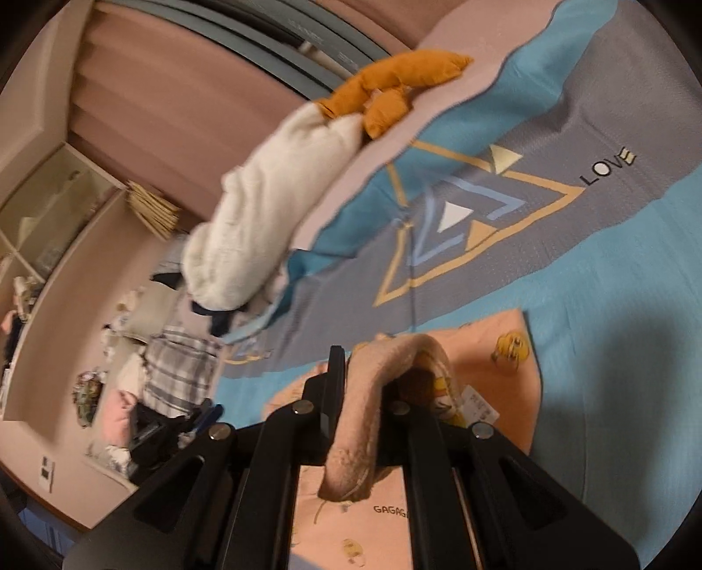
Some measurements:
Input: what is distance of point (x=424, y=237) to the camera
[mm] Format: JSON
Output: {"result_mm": 285}
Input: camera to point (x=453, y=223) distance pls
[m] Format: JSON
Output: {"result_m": 0.258}
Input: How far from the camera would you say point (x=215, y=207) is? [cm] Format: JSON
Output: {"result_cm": 140.7}
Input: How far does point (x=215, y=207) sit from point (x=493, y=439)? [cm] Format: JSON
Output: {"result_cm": 167.4}
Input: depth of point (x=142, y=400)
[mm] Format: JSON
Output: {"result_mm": 741}
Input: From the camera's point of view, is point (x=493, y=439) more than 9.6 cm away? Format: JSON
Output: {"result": false}
